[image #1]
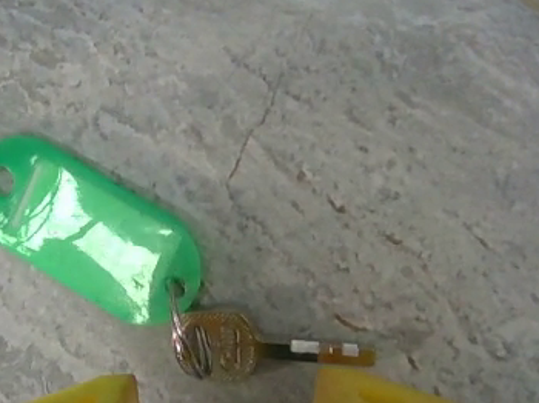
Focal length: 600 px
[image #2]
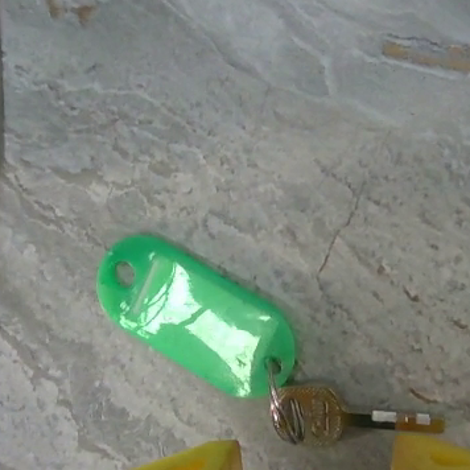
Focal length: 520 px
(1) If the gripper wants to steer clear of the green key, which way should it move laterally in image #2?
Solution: Right.
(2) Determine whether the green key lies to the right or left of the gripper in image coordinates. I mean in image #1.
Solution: Left.
